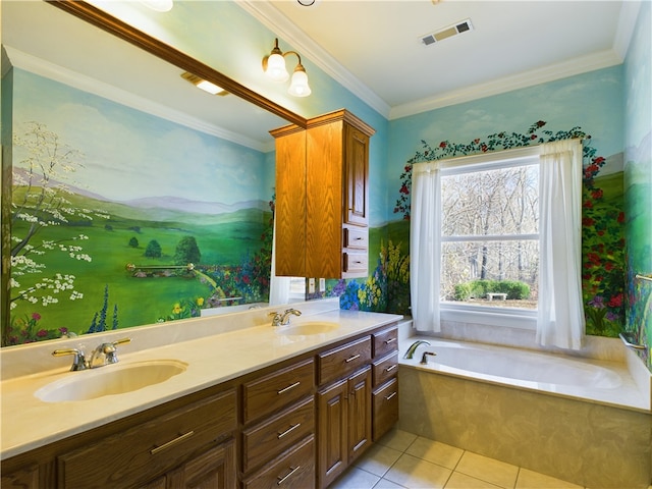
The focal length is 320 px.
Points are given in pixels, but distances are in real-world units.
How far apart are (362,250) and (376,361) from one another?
2.56 ft

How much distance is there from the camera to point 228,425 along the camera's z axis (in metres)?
1.18

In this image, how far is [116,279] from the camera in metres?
1.33

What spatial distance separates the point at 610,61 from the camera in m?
2.47

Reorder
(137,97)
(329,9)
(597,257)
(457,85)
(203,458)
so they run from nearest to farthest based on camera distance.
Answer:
(203,458) → (137,97) → (329,9) → (597,257) → (457,85)

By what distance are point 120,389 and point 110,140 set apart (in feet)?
3.20

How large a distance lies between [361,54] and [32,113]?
2.15 meters

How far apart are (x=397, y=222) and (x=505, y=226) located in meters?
0.99

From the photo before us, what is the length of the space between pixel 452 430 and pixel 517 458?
0.39 m

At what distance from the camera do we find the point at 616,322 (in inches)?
95.3

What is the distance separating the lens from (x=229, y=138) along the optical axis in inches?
70.9

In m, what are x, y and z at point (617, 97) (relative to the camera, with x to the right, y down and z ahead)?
(2.22, -1.12, 2.46)

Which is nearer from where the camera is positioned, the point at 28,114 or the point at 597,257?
the point at 28,114

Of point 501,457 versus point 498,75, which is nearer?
point 501,457

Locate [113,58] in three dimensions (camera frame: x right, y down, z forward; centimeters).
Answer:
(-88, -77, 134)

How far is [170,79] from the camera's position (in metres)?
1.54

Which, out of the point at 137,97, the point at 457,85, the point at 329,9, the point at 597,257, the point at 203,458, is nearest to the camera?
the point at 203,458

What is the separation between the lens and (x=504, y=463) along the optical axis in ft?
6.81

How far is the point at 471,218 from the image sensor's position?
122 inches

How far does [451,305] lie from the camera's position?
312 cm

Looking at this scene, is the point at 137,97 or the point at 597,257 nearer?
the point at 137,97

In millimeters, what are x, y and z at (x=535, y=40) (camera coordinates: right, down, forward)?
(1511, -1475, 2340)

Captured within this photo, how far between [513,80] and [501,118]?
31 cm
